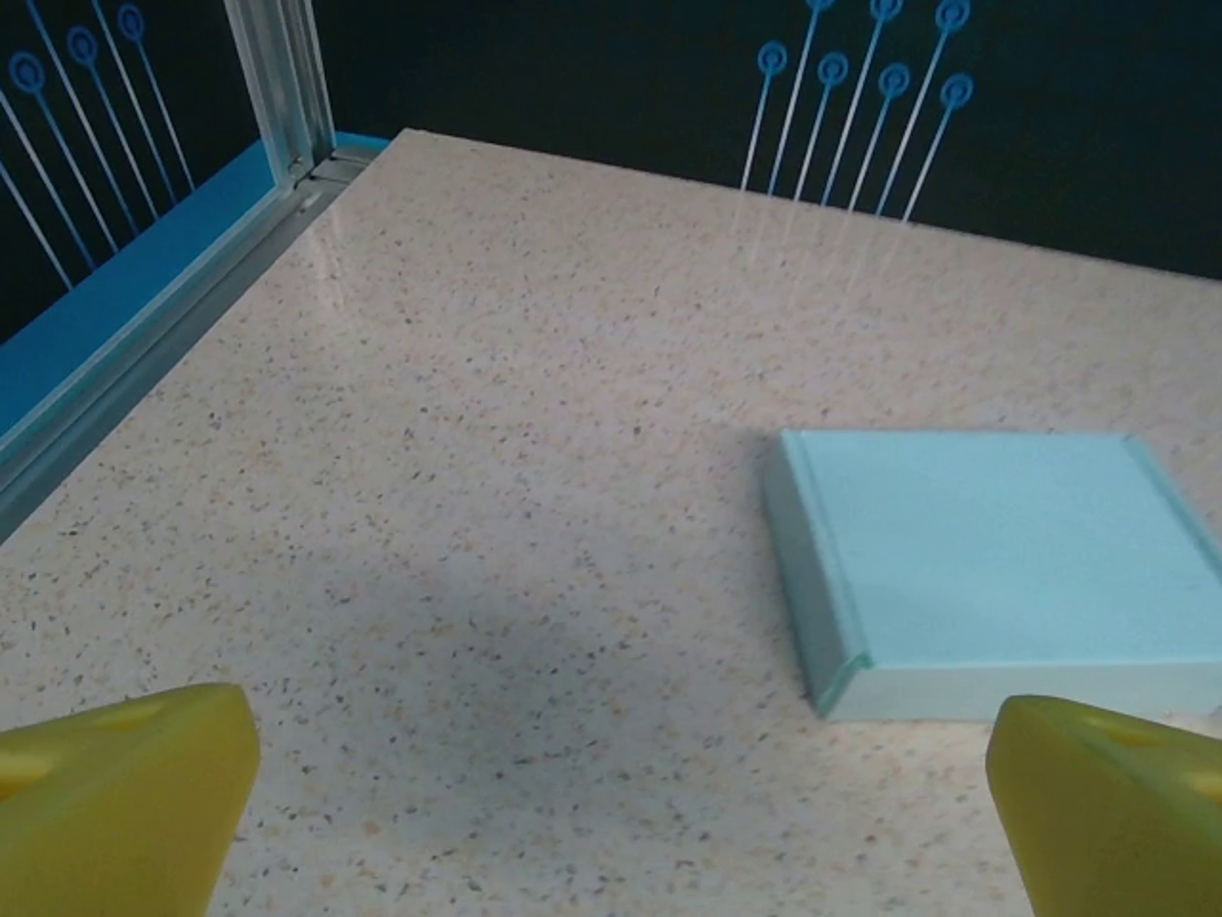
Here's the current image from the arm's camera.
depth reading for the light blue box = 25.3 centimeters
